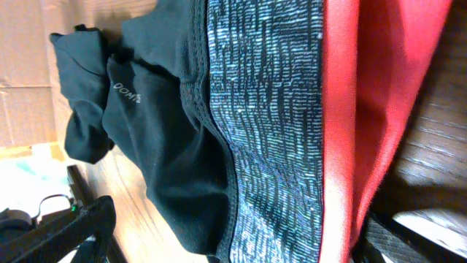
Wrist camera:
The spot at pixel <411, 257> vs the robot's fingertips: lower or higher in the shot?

Lower.

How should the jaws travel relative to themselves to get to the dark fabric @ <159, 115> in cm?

4.5 cm to the left / 1.8 cm up / 6.7 cm forward.

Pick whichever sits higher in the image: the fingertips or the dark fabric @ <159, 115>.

The dark fabric @ <159, 115>.

